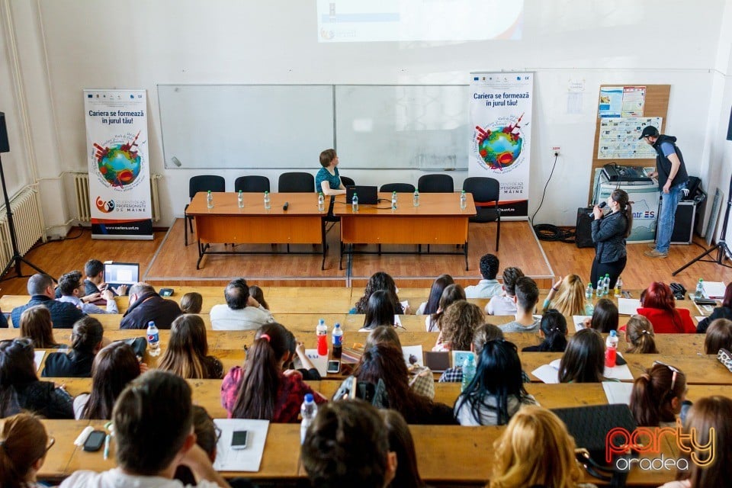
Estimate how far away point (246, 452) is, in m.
3.039
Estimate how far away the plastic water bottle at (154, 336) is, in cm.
453.5
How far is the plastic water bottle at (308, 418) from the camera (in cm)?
321.5
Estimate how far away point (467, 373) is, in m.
3.992
